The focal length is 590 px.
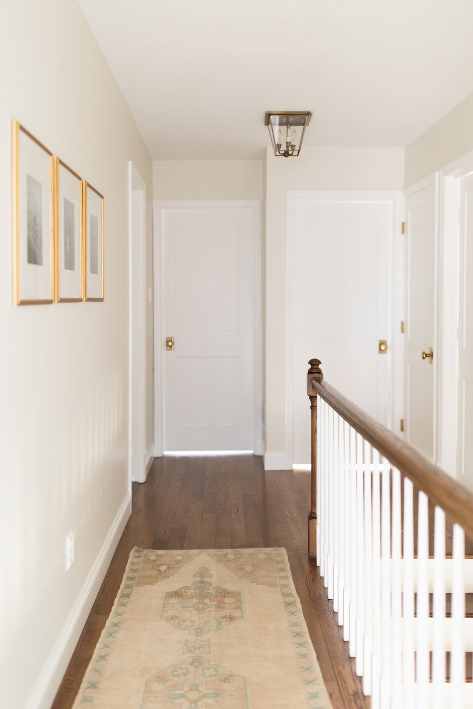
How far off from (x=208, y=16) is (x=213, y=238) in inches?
101

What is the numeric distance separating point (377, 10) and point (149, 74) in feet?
3.90

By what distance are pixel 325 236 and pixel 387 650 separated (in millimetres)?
3375

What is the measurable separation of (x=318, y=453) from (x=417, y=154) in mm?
2486

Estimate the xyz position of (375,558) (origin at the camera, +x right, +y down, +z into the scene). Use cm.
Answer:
(42, 62, 180)

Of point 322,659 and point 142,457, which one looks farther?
point 142,457

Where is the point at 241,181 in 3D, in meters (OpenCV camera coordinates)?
(0.04, -1.42, 4.86)

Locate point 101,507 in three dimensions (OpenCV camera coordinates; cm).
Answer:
(-63, 71, 276)

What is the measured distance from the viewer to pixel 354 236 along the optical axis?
455 centimetres

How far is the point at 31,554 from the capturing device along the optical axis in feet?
5.63

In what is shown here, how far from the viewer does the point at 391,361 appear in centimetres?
461

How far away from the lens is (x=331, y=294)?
457cm

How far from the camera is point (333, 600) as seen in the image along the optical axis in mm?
2473

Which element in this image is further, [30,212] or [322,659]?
[322,659]

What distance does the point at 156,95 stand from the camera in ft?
10.8

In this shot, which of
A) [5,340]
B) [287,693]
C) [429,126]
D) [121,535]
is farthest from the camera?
[429,126]

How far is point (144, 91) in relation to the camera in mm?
3232

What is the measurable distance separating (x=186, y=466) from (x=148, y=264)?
1609 millimetres

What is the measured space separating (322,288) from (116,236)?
76.6 inches

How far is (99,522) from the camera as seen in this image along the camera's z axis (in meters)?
2.70

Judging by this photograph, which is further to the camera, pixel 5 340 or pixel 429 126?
pixel 429 126

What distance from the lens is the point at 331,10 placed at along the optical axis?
92.6 inches

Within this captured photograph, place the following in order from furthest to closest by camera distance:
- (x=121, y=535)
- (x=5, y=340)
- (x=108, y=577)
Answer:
1. (x=121, y=535)
2. (x=108, y=577)
3. (x=5, y=340)
